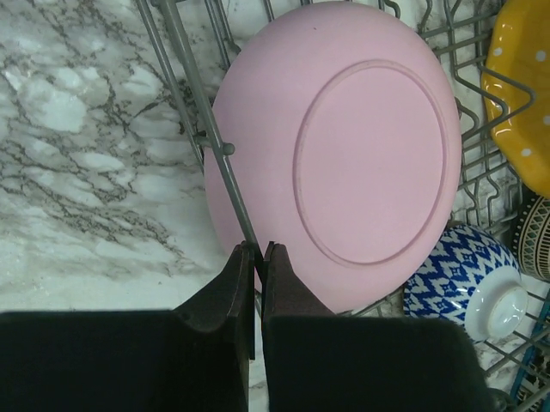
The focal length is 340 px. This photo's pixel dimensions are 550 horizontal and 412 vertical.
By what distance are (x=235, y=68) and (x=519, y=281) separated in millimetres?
278

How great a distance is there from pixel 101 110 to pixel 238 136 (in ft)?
0.286

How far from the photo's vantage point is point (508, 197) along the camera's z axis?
338 millimetres

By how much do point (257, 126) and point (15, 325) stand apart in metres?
0.135

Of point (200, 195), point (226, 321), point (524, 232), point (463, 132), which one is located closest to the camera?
point (226, 321)

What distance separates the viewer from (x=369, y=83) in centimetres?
17.7

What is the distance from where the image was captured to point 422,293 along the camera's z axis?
0.284 meters

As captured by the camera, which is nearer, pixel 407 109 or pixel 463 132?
pixel 407 109

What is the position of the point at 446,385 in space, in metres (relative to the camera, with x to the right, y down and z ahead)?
(0.015, 0.016, 0.030)

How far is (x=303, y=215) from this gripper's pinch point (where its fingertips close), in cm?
3.5

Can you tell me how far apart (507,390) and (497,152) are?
1.146ft

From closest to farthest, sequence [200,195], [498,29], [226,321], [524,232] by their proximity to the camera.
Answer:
1. [226,321]
2. [200,195]
3. [498,29]
4. [524,232]

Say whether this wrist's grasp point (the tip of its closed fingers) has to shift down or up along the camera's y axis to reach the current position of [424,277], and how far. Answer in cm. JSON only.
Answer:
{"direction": "down", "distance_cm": 3.8}

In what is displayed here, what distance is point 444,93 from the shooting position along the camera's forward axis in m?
0.206

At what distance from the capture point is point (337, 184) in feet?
0.592

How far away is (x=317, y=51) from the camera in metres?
0.161

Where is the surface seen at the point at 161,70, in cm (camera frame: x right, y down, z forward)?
(-6.7, -8.0, 19.1)

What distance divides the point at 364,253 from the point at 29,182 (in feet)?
0.632

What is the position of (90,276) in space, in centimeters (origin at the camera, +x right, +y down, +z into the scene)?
(-11.7, 4.2, 20.8)

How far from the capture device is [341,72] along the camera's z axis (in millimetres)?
166

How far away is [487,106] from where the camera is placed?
0.289 m

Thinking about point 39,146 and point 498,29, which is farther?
point 498,29

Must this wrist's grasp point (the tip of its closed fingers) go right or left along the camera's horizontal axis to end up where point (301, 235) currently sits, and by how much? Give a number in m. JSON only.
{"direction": "right", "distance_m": 0.019}

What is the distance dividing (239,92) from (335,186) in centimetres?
6.9

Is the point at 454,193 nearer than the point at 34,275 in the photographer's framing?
No

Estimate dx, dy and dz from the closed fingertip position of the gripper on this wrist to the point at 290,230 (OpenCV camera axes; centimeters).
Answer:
(1.3, -0.8, 2.5)

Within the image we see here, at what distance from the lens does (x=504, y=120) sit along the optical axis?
267 mm
